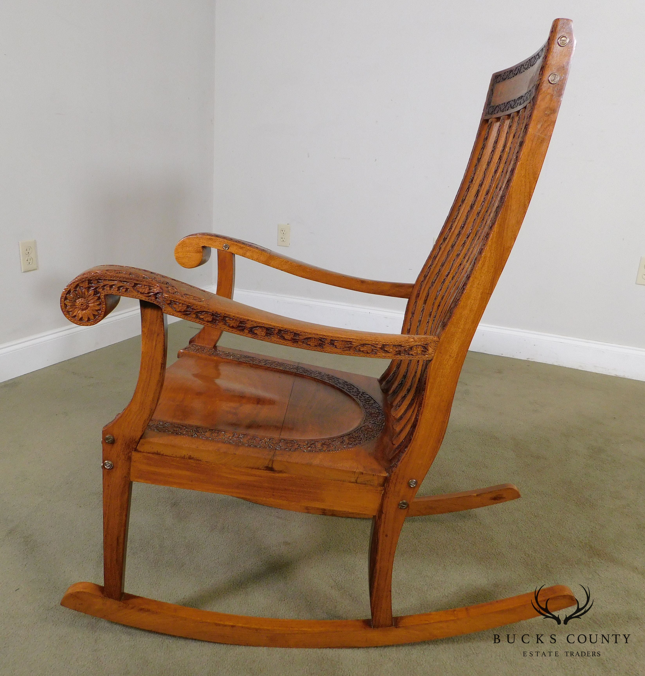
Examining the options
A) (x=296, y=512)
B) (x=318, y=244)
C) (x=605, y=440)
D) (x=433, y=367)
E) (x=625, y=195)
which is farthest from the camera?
(x=318, y=244)

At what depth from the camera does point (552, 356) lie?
244cm

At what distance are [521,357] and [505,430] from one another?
800 mm

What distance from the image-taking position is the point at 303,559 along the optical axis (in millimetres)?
1126

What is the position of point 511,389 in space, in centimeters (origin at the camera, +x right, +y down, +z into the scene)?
(73, 20, 212)

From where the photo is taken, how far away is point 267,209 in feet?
8.73

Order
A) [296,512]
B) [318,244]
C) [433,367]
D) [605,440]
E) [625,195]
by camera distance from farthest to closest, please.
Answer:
[318,244] > [625,195] > [605,440] > [296,512] > [433,367]

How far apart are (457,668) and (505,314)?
1.81 metres

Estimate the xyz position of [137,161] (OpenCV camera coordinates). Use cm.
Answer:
(-73, -70, 219)

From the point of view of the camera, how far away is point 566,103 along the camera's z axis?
220 centimetres

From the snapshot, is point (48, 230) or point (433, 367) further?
point (48, 230)

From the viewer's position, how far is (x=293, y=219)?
2631 millimetres

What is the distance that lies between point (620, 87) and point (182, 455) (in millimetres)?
2209

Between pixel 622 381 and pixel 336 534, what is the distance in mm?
1655

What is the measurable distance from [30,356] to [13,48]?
96 centimetres

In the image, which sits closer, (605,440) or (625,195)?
(605,440)

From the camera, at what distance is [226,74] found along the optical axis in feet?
8.44

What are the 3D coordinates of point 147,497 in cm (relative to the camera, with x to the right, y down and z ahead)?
(-41, 37, 128)

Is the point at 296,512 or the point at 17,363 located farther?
the point at 17,363

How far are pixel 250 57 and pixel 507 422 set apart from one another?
195 cm

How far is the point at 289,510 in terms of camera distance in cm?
114

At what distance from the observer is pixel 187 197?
254cm

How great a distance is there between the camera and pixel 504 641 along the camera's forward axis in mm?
964
